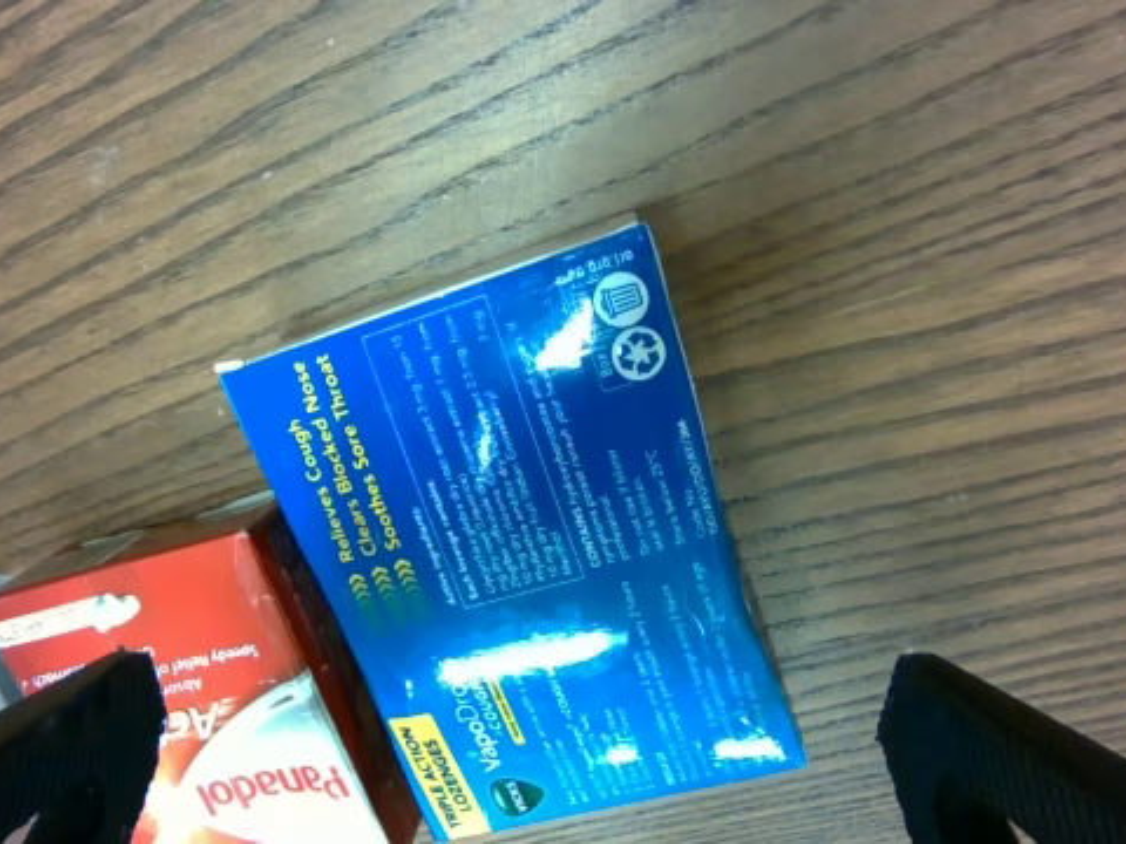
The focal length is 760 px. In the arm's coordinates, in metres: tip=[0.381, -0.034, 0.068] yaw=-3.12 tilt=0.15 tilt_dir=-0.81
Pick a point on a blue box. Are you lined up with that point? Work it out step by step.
Blue box: pixel (519, 528)
Where the gripper would land: (537, 539)
Gap right in the picture ≈ -0.003 m
Gap up in the picture ≈ 0.002 m
Picture right, in the arm's axes = (cos(yaw), sin(yaw)) = (cos(-3.12), sin(-3.12)) = (-1.000, -0.022)
Picture up, in the arm's axes = (-sin(yaw), cos(yaw)) = (0.022, -1.000)
Move = gap right × picture right + gap up × picture up = -0.003 × (-1.000, -0.022) + 0.002 × (0.022, -1.000) = (0.003, -0.002) m
New position = tip + move = (0.381, -0.034) + (0.003, -0.002) = (0.384, -0.036) m
Length of the move = √(0.003² + (-0.002)²) = 0.004 m
Lined up (within 0.02 m)? 0.004 < 0.02, so yes
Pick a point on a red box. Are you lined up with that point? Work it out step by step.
Red box: pixel (202, 702)
Where the gripper would land: (537, 539)
Gap right in the picture ≈ -0.070 m
Gap up in the picture ≈ -0.043 m
Picture right, in the arm's axes = (cos(yaw), sin(yaw)) = (cos(-3.12), sin(-3.12)) = (-1.000, -0.022)
Picture up, in the arm's axes = (-sin(yaw), cos(yaw)) = (0.022, -1.000)
Move = gap right × picture right + gap up × picture up = -0.070 × (-1.000, -0.022) + (-0.043) × (0.022, -1.000) = (0.069, 0.045) m
New position = tip + move = (0.381, -0.034) + (0.069, 0.045) = (0.450, 0.011) m
Length of the move = √(0.069² + 0.045²) = 0.082 m
Lined up (within 0.02 m)? 0.082 ≥ 0.02, so no
